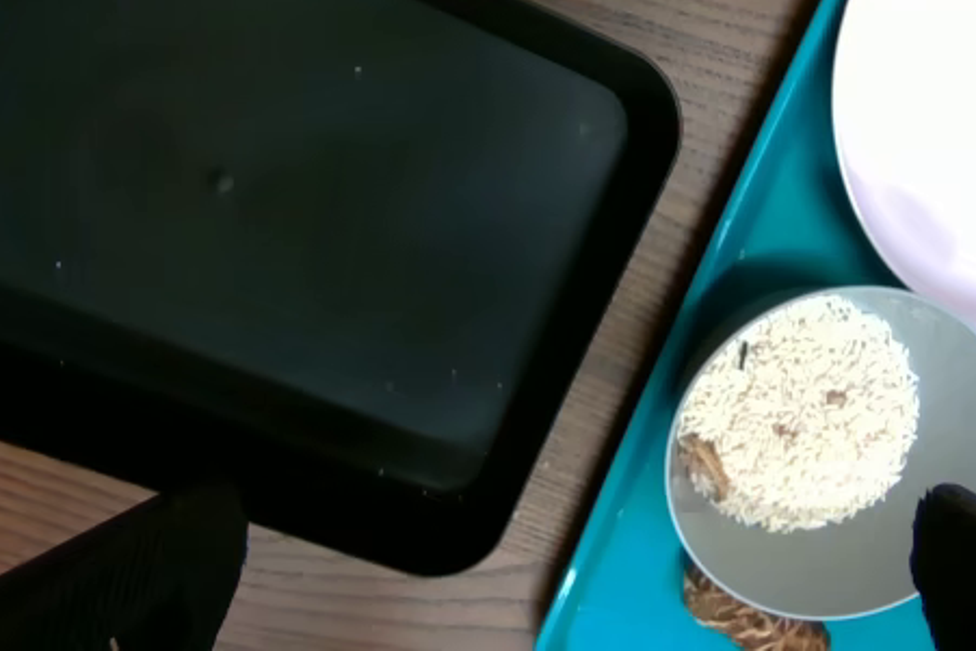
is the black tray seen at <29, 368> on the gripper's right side no
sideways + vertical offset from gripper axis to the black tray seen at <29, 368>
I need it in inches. left by 7.7 in, then down by 2.8 in
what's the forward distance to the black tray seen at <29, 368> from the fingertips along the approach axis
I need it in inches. roughly 5.3 in
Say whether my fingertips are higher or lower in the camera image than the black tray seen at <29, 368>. lower
